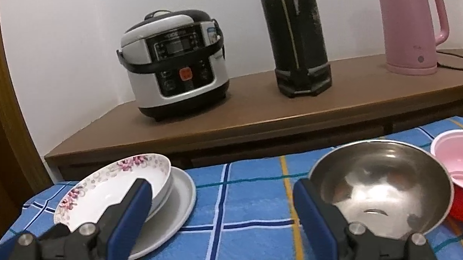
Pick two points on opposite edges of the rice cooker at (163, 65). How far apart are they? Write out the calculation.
Real size: about 19.9 cm
Edges: (129, 79), (223, 41)
Apparent size = sqrt((223 - 129)^2 + (79 - 41)^2) = 101 px
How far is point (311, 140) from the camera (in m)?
0.339
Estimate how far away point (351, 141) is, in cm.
32.6
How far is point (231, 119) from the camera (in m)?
0.384
